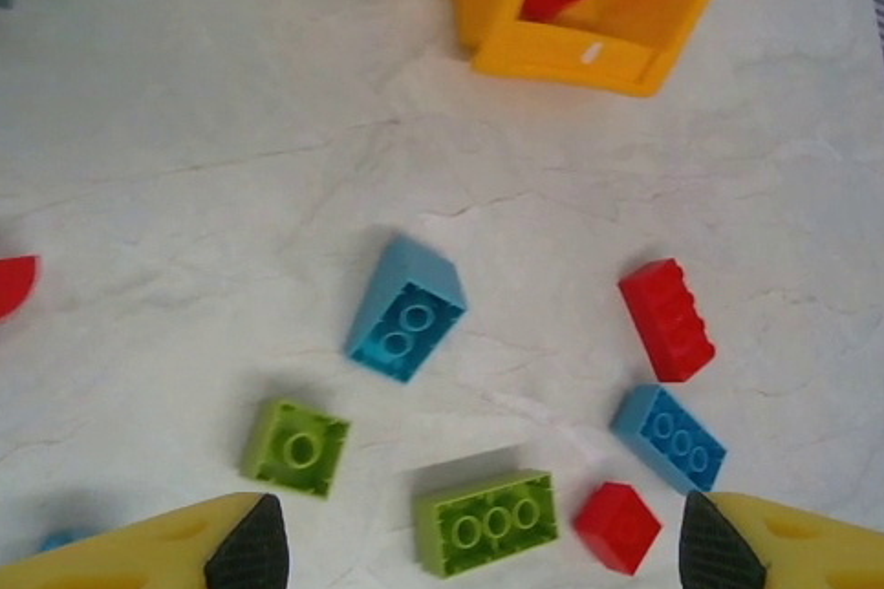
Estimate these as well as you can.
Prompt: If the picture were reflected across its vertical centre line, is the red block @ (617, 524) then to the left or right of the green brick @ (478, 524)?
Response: Left

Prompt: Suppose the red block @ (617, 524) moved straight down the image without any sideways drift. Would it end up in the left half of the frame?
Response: No

